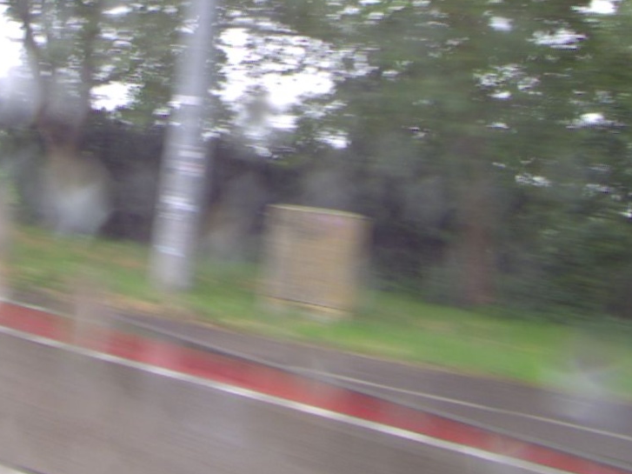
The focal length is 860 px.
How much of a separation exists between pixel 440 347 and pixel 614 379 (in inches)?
71.7

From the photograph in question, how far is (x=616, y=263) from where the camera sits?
58.7 feet

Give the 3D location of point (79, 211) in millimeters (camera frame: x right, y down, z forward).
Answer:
(-7240, -719, 25536)

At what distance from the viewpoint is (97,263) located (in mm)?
14186

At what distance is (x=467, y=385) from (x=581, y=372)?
4.55 feet

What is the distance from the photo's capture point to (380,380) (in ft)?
30.0

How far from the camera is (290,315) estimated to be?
466 inches

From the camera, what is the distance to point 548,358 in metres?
10.8

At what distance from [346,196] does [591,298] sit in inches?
205

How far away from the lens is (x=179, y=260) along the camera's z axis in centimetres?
1206

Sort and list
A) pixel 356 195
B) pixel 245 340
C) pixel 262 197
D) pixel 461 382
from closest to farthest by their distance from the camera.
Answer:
pixel 461 382 < pixel 245 340 < pixel 356 195 < pixel 262 197

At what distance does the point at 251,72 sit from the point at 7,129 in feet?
25.7

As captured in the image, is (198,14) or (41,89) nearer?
(198,14)

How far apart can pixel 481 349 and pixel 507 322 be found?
3431 millimetres

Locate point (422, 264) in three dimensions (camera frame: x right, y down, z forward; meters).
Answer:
(2.12, 0.53, 18.51)

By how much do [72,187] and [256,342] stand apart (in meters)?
13.1

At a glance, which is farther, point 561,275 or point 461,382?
point 561,275

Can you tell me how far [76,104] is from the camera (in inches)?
954

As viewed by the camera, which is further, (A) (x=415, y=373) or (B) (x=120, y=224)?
(B) (x=120, y=224)

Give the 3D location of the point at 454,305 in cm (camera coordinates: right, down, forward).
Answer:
(234, 114, 1585)

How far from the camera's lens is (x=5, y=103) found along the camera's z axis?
23627 millimetres

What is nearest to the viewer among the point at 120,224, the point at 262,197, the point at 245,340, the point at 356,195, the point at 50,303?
the point at 245,340

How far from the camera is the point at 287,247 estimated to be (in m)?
12.0
